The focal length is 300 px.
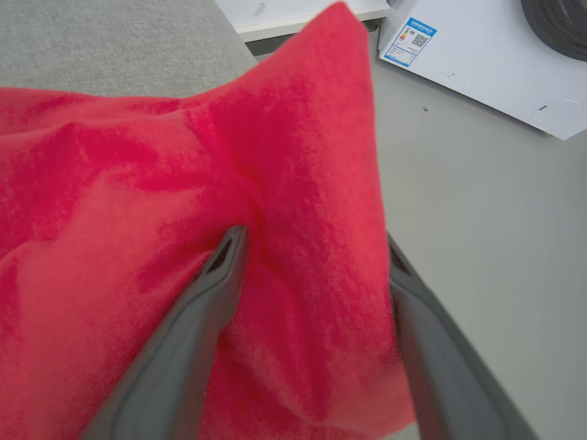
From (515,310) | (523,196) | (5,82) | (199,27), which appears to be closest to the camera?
(5,82)

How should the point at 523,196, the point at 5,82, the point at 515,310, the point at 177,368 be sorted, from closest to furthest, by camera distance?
the point at 177,368 < the point at 5,82 < the point at 515,310 < the point at 523,196

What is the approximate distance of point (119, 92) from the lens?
0.148 meters

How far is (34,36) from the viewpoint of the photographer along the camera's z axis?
0.479ft

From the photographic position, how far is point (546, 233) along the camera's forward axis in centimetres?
58.4

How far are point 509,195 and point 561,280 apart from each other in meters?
0.189

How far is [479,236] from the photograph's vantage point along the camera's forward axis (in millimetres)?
540

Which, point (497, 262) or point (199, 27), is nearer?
point (199, 27)

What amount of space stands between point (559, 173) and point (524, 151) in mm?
101

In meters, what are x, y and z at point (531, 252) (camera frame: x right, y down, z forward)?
(0.458, 0.062, 0.554)

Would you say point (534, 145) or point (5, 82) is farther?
point (534, 145)

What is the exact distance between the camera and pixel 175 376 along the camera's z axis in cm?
6.2

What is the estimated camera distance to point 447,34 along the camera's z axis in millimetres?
594

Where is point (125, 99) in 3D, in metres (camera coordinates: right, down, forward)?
(-0.076, -0.054, 0.135)

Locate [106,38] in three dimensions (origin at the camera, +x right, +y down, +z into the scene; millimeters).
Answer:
(-102, -99, 160)

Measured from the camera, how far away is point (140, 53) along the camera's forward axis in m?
0.163

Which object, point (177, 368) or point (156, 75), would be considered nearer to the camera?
point (177, 368)

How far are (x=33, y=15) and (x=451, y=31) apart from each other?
0.697 metres

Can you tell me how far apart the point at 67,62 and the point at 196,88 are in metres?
0.062

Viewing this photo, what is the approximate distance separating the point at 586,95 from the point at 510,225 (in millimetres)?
343

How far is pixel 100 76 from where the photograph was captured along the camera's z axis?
14.8 centimetres

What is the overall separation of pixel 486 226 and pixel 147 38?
603 mm

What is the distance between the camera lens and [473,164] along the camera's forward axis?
61.7 centimetres
